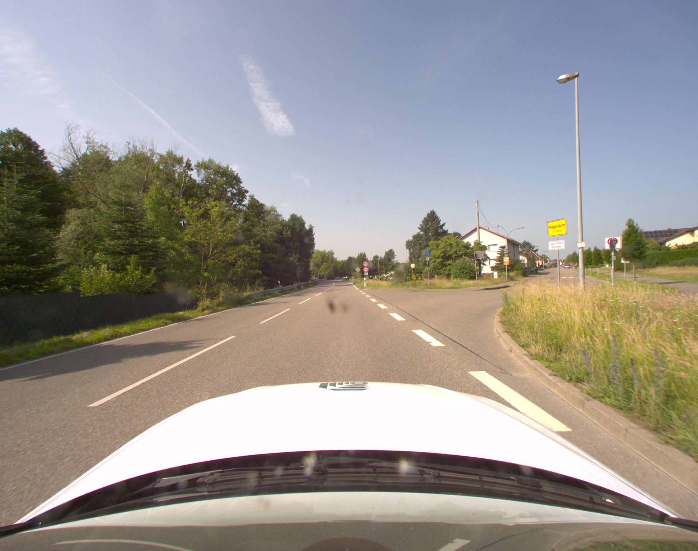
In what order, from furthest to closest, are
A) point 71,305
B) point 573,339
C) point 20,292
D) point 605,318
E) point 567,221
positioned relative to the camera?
point 567,221 → point 71,305 → point 20,292 → point 605,318 → point 573,339

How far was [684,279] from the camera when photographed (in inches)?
973

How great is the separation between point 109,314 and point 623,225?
97.9 feet

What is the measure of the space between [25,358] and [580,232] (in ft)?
54.1

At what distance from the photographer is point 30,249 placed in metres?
9.75

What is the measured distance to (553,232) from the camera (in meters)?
12.5

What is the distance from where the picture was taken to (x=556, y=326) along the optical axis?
199 inches

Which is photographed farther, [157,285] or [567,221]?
[157,285]

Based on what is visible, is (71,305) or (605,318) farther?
(71,305)

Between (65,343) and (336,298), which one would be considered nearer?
(65,343)

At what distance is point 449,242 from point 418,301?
2296 centimetres

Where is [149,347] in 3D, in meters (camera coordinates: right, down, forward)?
(-4.42, 1.58, 6.49)

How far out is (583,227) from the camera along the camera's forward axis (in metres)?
11.3

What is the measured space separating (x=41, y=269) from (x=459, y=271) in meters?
31.3

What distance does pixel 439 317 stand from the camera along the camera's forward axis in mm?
8885

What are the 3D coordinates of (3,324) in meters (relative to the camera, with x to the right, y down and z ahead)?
(-9.85, 1.39, 8.19)

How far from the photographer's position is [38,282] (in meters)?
9.95

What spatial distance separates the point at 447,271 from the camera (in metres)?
33.9

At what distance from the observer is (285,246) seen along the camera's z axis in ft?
208

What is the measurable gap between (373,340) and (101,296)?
457 inches

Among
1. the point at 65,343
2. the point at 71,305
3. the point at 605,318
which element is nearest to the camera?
the point at 605,318

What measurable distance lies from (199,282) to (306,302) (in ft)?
47.0

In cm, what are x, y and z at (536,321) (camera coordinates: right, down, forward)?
(352, 85, 573)
